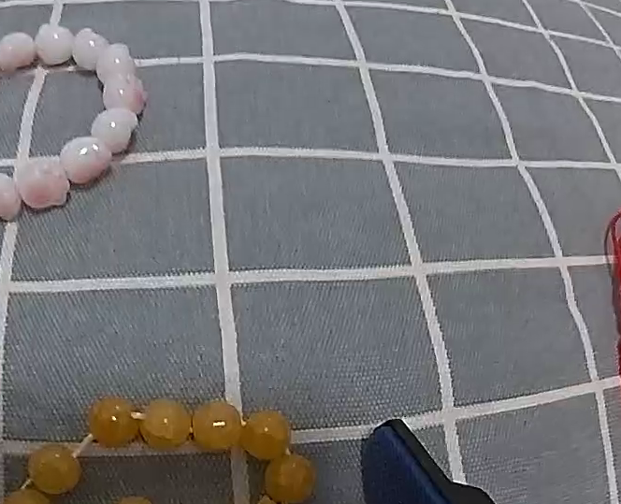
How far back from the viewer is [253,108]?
6.27 inches

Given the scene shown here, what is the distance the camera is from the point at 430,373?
0.132m

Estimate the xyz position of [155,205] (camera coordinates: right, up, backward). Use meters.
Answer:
(-0.037, 0.011, -0.135)

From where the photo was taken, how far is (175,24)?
17.3cm

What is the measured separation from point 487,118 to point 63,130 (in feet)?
0.438

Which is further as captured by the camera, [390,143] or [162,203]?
[390,143]

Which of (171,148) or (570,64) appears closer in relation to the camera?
(171,148)

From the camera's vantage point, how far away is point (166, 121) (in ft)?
0.491

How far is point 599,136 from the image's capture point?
0.201 metres

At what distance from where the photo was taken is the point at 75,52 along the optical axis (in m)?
0.148

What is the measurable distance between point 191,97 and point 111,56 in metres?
0.025

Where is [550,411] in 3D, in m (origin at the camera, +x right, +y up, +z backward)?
(0.064, -0.038, -0.136)

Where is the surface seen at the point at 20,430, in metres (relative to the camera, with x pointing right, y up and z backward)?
(-0.057, -0.036, -0.100)

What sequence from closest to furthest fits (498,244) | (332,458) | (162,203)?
(332,458) → (162,203) → (498,244)

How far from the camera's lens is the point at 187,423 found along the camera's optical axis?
0.356 feet

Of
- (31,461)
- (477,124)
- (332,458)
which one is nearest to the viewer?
(31,461)

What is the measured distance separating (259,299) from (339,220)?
0.032 metres

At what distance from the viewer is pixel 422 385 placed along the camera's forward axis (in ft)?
0.424

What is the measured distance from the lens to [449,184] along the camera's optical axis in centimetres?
16.3

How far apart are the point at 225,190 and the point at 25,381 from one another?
6.7cm

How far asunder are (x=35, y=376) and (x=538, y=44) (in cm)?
22.6

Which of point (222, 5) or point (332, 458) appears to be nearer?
point (332, 458)

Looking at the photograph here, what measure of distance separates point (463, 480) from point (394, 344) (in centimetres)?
3.5
